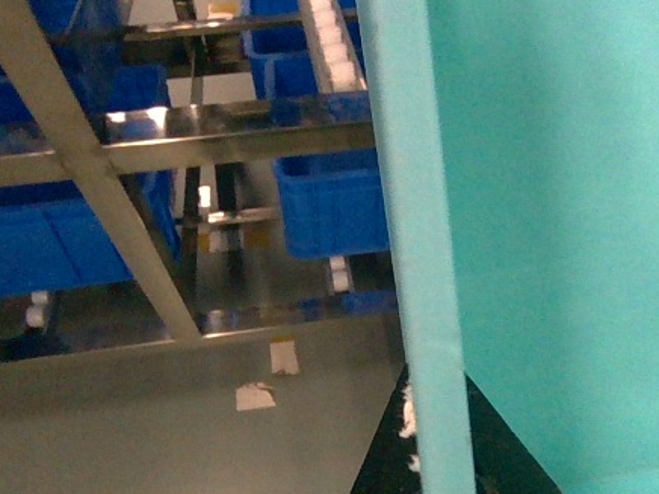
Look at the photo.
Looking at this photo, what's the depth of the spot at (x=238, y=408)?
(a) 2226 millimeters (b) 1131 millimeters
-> b
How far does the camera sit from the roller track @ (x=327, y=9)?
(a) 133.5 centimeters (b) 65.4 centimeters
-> b
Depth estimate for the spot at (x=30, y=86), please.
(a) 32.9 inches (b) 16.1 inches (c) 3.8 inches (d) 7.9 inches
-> b
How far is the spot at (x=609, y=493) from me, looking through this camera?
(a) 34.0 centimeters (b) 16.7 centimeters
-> b
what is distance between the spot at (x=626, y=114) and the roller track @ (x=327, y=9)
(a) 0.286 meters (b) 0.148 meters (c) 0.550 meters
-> c
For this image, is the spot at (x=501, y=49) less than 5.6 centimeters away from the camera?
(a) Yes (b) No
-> b
